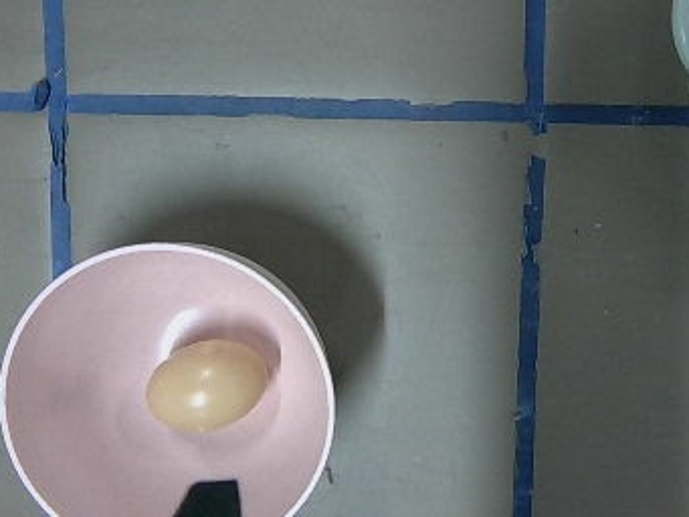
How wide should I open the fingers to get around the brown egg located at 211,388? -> approx. 52 millimeters
